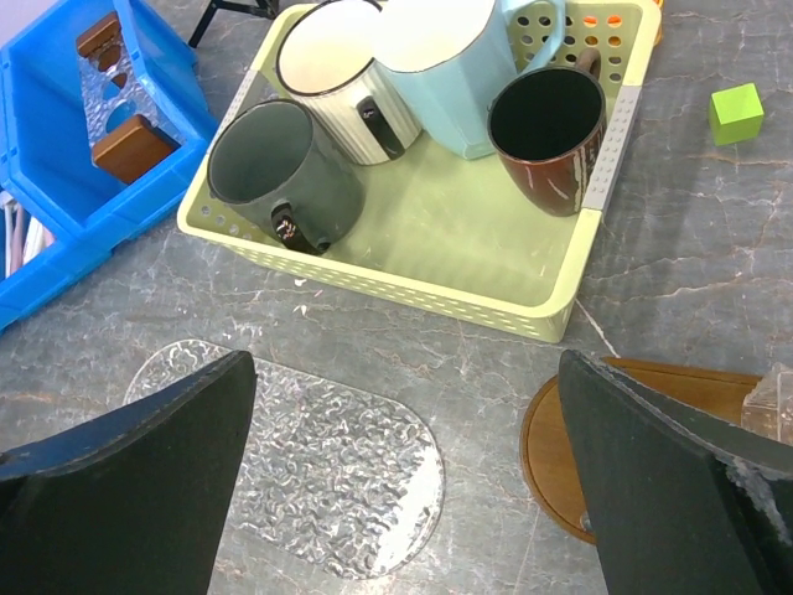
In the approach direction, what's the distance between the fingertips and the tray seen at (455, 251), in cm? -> 19.4 centimeters ahead.
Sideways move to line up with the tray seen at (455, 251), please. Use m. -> Maybe 0.034 meters right.
